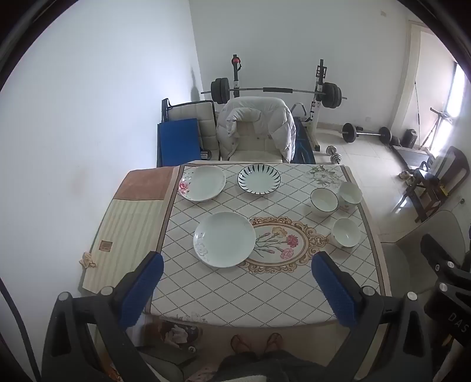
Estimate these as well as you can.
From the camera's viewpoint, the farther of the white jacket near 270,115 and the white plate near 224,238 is the white jacket.
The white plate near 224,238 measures 20.9 cm across.
